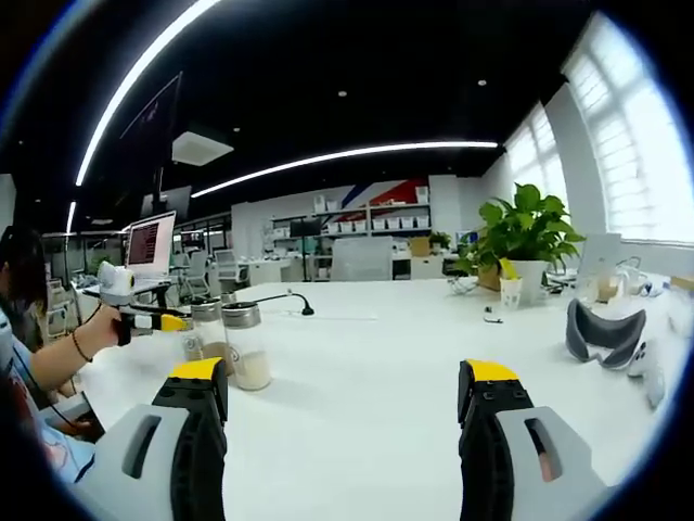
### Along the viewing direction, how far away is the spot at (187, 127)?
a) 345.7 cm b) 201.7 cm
b

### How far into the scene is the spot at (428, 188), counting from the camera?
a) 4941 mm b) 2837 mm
a

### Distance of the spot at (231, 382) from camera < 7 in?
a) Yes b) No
b

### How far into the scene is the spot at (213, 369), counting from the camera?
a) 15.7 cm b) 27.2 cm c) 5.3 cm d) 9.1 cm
d

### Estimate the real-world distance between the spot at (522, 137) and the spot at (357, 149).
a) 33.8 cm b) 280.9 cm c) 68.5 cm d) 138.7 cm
b

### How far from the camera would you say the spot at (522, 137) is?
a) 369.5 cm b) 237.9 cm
b

